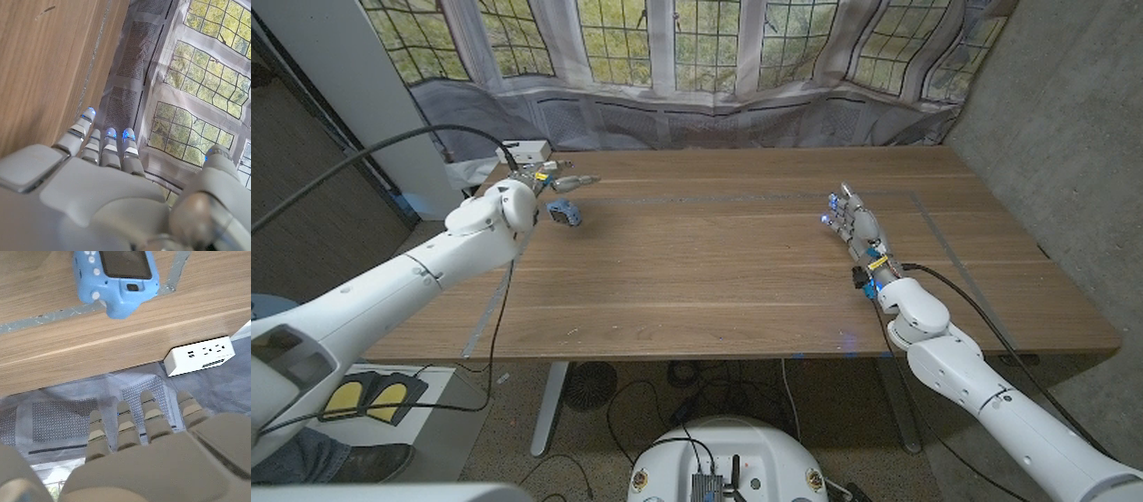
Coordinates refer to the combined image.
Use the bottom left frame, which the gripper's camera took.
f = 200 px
How much jaw opening does the white power strip seen at (200, 356) require? I need it in cm. Just the number.
6.4
Quick one: depth of the white power strip seen at (200, 356)? I need it in cm. Just the number.
46.9
